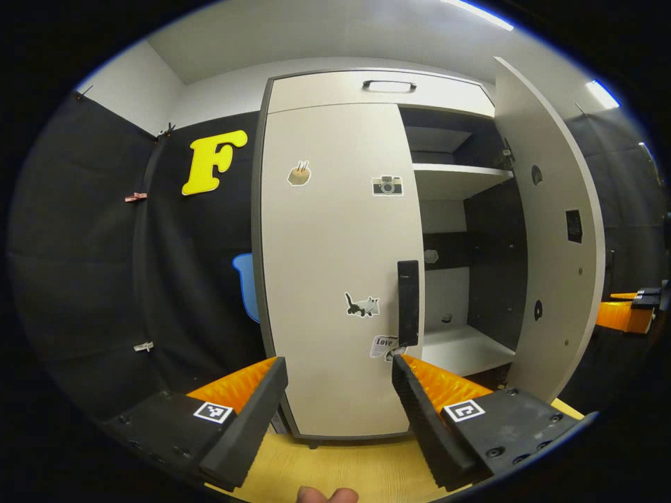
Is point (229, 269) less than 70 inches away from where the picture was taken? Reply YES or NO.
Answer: YES
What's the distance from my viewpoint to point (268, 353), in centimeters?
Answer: About 35.1 centimeters
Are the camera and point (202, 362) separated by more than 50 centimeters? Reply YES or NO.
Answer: YES
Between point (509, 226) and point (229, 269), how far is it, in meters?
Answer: About 0.895 meters
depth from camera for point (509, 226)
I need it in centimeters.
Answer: About 39.9 centimeters
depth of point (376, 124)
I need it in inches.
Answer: About 13.8 inches
